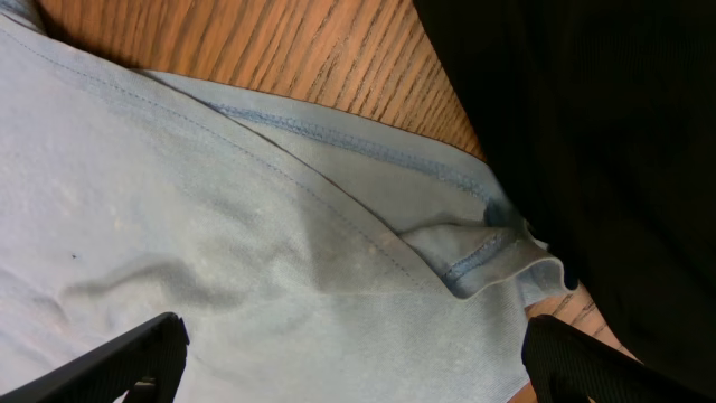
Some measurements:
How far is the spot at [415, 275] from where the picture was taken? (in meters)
Around 0.150 meters
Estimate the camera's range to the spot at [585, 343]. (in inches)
Around 2.9 inches
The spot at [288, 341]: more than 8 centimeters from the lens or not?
Yes
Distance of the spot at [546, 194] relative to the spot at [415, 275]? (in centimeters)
Around 5.9 centimeters
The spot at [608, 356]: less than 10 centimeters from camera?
Yes
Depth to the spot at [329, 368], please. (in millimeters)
Around 187 millimeters
